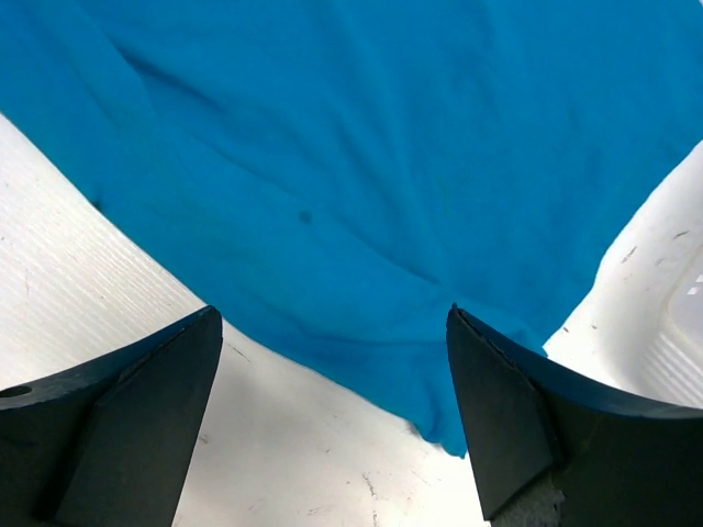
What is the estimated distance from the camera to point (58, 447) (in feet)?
0.22

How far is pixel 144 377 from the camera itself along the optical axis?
9.2 cm

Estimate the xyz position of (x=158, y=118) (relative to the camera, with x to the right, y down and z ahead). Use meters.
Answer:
(-0.098, -0.077, 0.217)

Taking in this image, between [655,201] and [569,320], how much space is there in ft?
0.34

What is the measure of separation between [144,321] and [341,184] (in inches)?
5.14

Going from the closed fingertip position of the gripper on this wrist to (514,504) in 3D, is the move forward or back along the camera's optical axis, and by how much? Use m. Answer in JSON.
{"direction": "back", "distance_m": 0.062}

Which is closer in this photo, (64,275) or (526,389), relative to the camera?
(526,389)

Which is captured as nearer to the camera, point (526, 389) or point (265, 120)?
point (526, 389)

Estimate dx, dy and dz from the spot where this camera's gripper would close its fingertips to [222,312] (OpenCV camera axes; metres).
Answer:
(-0.065, 0.007, 0.086)

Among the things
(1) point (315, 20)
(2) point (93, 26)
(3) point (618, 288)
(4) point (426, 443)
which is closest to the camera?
(2) point (93, 26)

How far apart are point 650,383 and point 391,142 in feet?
0.81

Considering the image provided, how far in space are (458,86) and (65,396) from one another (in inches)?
9.89

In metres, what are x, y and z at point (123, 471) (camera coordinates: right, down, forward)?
(-0.046, 0.040, 0.085)

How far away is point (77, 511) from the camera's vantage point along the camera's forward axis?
0.07 metres

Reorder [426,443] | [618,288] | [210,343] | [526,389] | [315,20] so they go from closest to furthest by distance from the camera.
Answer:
[526,389]
[210,343]
[315,20]
[426,443]
[618,288]

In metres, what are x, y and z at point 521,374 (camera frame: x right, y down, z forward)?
(0.035, 0.021, 0.088)

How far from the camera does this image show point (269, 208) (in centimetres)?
23.3

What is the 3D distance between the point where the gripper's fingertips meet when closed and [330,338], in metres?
0.10

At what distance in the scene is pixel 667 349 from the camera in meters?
0.30

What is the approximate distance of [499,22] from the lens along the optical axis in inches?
10.12

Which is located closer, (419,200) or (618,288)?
(419,200)

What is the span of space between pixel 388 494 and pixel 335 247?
6.16 inches

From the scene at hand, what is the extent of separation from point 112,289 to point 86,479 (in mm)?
176

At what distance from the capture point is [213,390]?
0.24m

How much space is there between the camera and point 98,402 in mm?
76

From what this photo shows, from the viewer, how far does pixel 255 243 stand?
0.23m

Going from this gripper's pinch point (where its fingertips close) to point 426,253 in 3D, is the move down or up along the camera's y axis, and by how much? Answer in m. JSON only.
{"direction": "up", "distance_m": 0.027}
